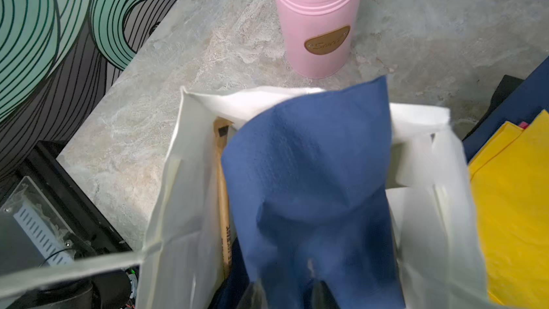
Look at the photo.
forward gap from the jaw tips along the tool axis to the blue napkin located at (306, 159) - 2.6 centimeters
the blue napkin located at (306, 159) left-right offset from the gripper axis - 1.0 centimeters to the right
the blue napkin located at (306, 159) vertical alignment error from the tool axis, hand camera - 4.7 centimeters up
